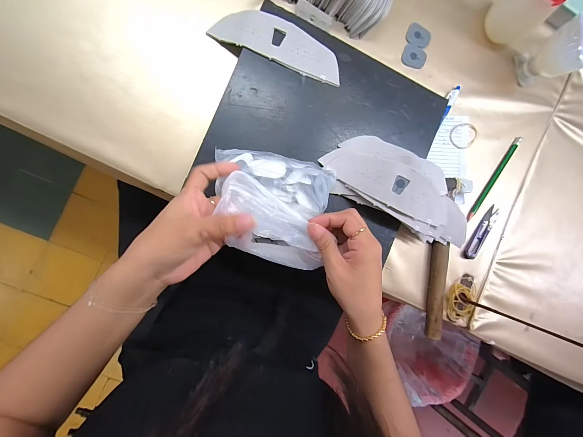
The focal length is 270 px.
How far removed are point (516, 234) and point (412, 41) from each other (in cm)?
36.2

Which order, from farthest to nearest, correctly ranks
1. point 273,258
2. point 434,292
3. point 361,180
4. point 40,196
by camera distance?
point 40,196, point 434,292, point 361,180, point 273,258

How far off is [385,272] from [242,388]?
0.276 meters

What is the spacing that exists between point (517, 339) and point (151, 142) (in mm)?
655

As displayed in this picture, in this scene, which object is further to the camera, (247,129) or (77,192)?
(77,192)

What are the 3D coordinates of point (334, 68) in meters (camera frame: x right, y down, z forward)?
(0.059, -0.206, 0.372)

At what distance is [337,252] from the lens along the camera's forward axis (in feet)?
0.913

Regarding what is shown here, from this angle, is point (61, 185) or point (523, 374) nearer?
point (523, 374)

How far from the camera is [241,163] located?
0.315 m

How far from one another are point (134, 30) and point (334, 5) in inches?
10.67

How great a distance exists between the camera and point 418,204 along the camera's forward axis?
35.9 centimetres

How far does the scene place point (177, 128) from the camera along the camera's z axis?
367mm

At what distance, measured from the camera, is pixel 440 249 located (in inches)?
16.66

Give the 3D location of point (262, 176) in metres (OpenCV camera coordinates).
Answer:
(-0.032, -0.047, 0.299)

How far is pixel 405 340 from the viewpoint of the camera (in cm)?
97.5

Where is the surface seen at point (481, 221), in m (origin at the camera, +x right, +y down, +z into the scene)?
(0.314, 0.005, 0.445)

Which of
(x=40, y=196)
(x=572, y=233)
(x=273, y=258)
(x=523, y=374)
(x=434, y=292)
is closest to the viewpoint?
(x=273, y=258)

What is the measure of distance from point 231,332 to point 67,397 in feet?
0.608

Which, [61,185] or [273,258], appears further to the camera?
[61,185]

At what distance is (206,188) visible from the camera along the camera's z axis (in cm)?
28.5

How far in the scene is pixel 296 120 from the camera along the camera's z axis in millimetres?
372

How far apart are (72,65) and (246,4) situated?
0.809ft

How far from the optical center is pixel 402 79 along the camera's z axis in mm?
391
